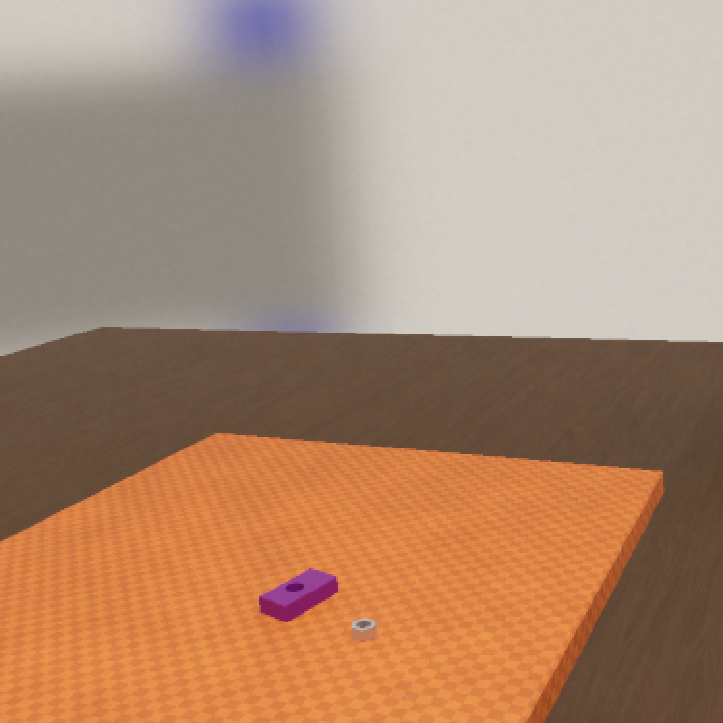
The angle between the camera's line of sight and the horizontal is 13°.
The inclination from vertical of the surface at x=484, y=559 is 90°.
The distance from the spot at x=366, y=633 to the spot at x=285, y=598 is 3.6 in.
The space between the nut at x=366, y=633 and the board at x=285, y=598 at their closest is 2.4 in.
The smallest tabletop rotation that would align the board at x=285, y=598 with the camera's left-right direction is 49°.
